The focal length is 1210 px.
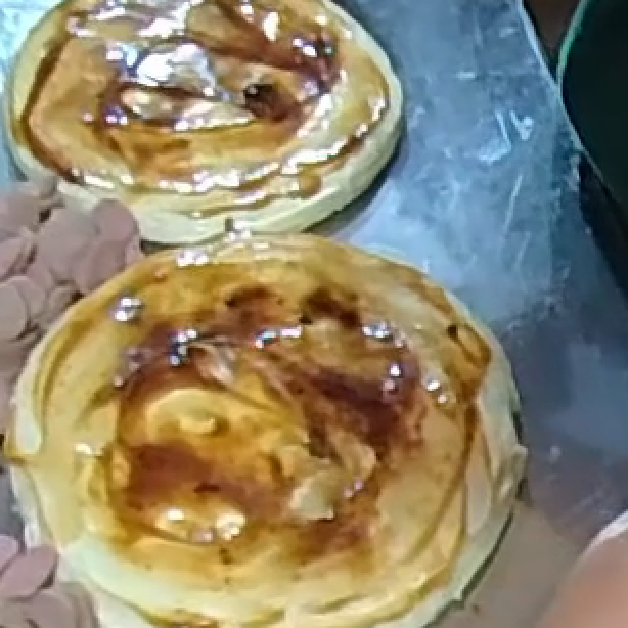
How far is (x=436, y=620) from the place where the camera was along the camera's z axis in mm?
459

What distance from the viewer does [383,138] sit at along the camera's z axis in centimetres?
61.1

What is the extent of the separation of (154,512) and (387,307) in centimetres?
13.9

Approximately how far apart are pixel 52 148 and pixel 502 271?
230 mm

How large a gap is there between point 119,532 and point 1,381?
3.67 inches

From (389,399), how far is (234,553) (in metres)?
0.09

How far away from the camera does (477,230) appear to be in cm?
59.4

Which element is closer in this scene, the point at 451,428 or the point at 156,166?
the point at 451,428

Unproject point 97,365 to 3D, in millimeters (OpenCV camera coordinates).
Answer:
(-90, 21, 512)

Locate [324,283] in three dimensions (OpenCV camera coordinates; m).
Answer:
(0.005, -0.014, 0.544)

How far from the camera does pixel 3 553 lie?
473mm

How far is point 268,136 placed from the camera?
60.8 cm

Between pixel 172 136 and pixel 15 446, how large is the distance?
7.35 inches

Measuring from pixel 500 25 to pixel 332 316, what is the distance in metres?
0.25

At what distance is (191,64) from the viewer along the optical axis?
638 mm

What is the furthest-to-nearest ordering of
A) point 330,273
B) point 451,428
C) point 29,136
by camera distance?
point 29,136 → point 330,273 → point 451,428

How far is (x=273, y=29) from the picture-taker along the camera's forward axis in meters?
0.66

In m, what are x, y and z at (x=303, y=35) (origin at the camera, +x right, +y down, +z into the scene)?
(-0.006, -0.153, 0.656)

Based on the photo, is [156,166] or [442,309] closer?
[442,309]

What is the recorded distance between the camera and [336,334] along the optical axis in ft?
1.74

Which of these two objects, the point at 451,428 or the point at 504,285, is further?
the point at 504,285

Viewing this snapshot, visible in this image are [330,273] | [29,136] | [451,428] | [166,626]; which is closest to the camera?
[166,626]

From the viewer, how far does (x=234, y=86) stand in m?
0.63
